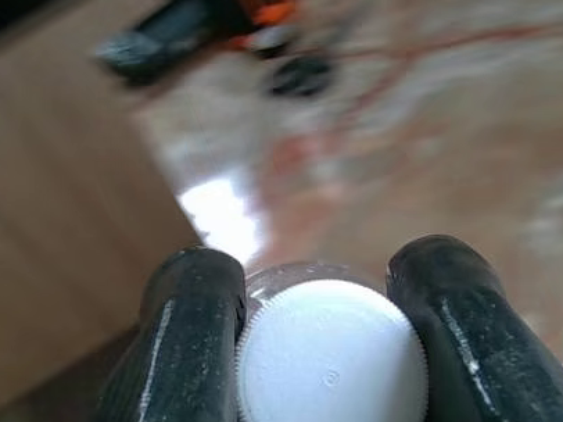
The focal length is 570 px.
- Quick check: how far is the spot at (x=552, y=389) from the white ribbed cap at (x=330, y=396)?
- 0.028 metres
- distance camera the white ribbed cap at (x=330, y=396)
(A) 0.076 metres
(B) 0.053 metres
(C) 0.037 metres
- A
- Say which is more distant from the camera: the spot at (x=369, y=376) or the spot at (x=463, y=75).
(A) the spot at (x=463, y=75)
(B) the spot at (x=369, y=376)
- A
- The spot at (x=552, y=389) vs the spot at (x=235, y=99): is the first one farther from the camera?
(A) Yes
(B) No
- B
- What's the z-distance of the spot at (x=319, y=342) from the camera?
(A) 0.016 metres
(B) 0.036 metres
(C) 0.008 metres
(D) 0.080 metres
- D
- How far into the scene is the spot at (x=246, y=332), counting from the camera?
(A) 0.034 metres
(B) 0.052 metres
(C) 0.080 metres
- C
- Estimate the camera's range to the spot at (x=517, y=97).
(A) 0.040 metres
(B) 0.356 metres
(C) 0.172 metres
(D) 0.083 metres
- B
